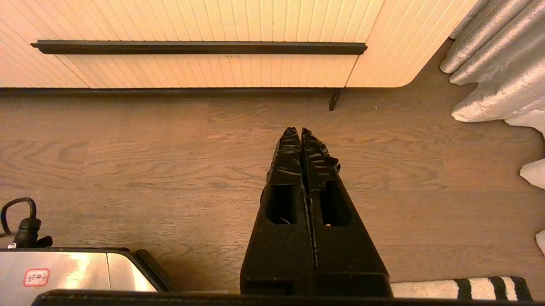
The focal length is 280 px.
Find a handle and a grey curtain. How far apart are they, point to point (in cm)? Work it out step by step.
Handle: pixel (199, 47), depth: about 50.2 cm
Grey curtain: pixel (498, 72), depth: about 68.0 cm
Difference in the image plane: about 69.6 cm
Depth difference = 68.0 - 50.2 = 17.8 cm
Total distance = sqrt(difference in the image plane^2 + depth difference^2) = sqrt(69.6^2 + 17.8^2) = 71.8 cm
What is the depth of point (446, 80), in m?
0.808
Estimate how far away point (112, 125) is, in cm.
75.8
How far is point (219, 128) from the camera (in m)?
0.747
